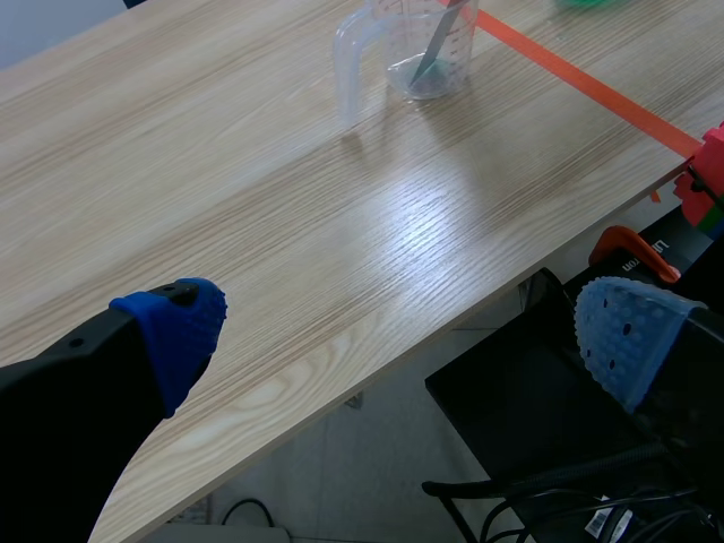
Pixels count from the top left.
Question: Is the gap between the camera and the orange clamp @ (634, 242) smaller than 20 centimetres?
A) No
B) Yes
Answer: A) No

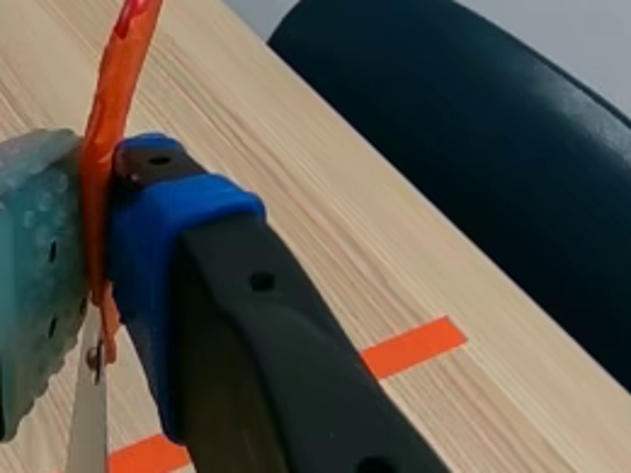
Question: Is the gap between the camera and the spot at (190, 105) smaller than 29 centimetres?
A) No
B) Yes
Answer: A) No

